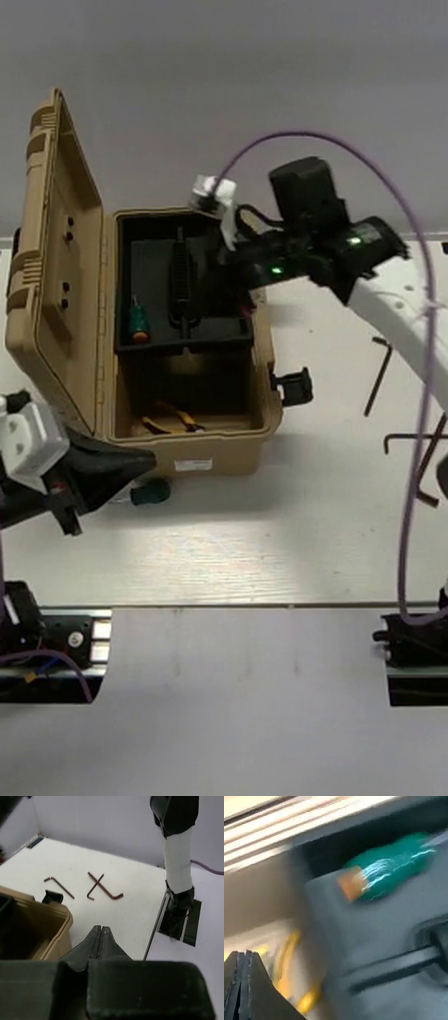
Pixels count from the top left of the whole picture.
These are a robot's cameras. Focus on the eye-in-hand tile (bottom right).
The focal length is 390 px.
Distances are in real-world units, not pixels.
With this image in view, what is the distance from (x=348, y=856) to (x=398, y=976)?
0.10 m

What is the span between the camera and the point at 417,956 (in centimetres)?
27.8

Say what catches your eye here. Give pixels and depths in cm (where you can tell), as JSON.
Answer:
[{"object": "yellow-handled pliers", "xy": [285, 984]}, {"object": "green-handled screwdriver", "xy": [391, 866], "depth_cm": 28.8}]

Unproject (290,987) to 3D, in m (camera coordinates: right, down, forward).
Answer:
(-0.050, 0.086, 0.419)

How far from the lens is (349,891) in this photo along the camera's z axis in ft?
0.95

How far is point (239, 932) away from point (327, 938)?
0.18 m

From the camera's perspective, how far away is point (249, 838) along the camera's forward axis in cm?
28.6

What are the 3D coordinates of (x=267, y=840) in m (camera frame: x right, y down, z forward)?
(-0.051, -0.051, 0.288)

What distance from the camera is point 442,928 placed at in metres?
0.27

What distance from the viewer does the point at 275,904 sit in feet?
1.27

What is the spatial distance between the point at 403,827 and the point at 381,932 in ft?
0.25

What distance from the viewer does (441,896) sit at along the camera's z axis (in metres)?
0.31

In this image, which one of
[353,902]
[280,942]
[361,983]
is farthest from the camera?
[280,942]

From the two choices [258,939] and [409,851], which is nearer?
[409,851]

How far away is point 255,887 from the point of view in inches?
13.14

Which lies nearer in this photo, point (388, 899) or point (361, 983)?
point (361, 983)

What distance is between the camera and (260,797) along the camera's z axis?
0.28 metres

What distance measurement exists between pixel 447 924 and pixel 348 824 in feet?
0.31
